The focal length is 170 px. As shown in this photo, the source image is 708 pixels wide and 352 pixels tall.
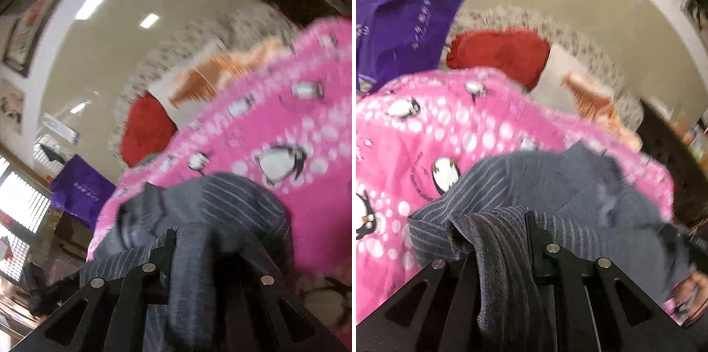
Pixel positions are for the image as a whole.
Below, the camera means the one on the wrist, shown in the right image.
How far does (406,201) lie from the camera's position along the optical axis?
123mm

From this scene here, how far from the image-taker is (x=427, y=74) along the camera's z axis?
29.0 cm

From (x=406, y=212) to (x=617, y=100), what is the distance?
1086 mm

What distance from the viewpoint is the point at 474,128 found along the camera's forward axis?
0.186 meters

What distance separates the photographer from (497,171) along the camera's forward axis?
0.164 metres

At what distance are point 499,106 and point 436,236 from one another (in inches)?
7.12

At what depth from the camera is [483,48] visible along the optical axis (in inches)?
19.35

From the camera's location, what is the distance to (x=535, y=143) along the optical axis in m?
0.219

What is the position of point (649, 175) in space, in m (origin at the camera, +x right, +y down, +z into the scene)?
(0.382, -0.005, 0.445)

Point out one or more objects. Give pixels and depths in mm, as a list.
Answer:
- pink blanket (384, 152): 127 mm
- striped grey garment (547, 184): 192 mm
- red pillow (499, 54): 520 mm

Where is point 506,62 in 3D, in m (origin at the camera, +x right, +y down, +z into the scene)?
(-0.089, -0.449, 0.546)

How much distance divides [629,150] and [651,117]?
896 mm

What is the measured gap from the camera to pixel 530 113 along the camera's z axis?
24.4 cm

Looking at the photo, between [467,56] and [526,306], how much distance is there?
0.719 metres

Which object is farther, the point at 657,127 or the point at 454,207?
the point at 657,127

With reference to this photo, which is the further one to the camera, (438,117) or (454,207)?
(438,117)

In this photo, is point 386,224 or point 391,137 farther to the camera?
point 391,137

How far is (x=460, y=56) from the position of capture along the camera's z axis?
48.6 cm
